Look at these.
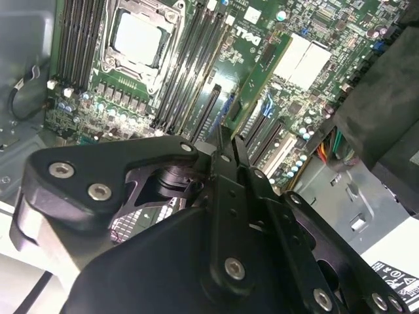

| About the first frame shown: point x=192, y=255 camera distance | 7.2 cm |
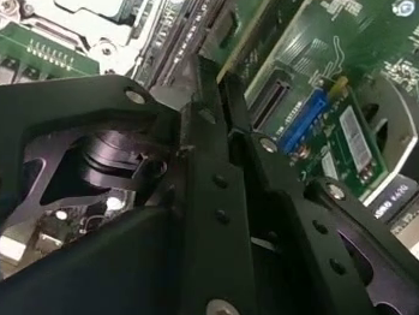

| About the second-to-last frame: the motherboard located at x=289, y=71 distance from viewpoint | 26.0 cm |
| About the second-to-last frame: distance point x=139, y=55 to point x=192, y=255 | 25.1 cm |
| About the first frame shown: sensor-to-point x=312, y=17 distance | 24.2 cm |
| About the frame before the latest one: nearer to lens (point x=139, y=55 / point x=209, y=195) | point x=209, y=195 |
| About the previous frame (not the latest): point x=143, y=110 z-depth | 30.9 cm |
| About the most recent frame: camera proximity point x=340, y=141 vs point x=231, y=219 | point x=231, y=219 |
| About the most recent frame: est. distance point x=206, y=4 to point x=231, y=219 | 12.2 cm |
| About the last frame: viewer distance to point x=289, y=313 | 8.5 cm |
